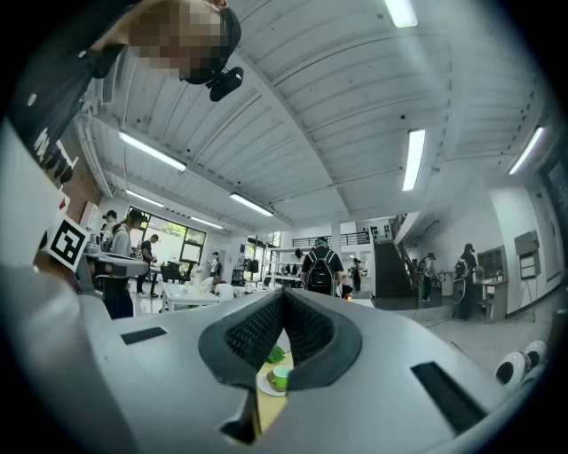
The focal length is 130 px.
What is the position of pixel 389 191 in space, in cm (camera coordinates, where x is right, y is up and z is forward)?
(222.4, 69.4, 237.9)

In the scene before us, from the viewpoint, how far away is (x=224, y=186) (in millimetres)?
2530

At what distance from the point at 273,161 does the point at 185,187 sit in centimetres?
237.3

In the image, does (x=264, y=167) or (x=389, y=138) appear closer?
(x=389, y=138)

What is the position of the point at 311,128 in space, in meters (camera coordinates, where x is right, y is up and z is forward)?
(0.339, 1.208, 1.466)

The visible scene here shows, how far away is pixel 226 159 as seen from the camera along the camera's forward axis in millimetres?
2037

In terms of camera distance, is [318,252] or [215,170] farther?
[215,170]

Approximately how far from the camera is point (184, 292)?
1193 millimetres

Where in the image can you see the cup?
[282, 377]

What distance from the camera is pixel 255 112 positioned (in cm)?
129.7

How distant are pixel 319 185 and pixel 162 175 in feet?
11.359

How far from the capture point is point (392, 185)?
7.231 ft

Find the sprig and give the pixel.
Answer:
[275,355]

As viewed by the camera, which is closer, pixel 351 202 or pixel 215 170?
pixel 215 170

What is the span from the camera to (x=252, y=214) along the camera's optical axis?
4.038m

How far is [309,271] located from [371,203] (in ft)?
8.349

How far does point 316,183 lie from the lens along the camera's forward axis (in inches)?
97.73

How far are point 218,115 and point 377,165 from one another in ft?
8.007

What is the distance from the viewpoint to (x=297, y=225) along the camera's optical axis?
4.280m
